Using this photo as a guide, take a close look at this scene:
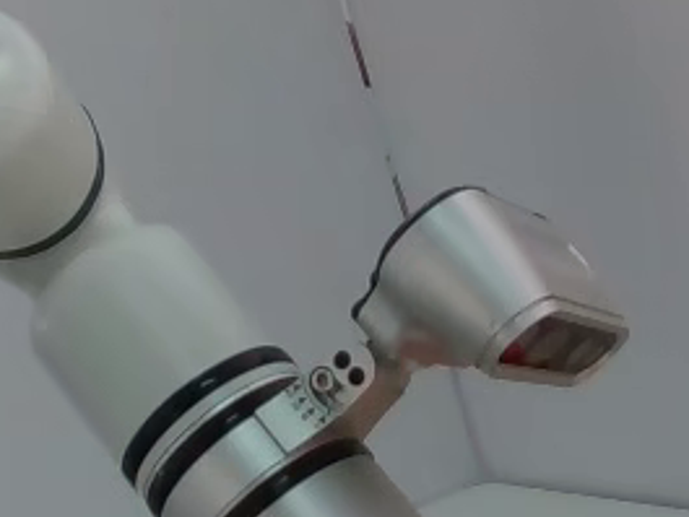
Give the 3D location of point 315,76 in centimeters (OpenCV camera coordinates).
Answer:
(-2.0, -12.4, 109.1)

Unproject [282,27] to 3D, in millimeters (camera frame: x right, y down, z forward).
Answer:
(-42, -155, 1082)

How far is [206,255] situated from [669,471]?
0.34 metres

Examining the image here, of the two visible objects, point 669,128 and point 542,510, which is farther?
point 542,510

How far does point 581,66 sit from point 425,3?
0.15 meters

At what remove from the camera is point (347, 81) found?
3.613ft

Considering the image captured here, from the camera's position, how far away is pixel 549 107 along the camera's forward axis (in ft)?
3.08

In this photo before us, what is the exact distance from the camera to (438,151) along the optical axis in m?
1.06

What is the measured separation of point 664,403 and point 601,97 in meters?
0.18

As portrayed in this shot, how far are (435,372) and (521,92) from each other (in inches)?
9.78

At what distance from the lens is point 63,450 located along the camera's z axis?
1.01m

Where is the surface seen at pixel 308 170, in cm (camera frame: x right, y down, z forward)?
(-2.5, -6.0, 108.8)

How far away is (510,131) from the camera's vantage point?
3.219 ft

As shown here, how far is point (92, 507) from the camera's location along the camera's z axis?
3.339 feet

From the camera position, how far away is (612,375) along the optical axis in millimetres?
965

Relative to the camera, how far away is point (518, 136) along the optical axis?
0.97 metres

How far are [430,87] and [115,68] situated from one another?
0.20 metres

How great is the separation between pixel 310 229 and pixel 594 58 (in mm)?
269

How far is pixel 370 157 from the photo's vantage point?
1.11 meters
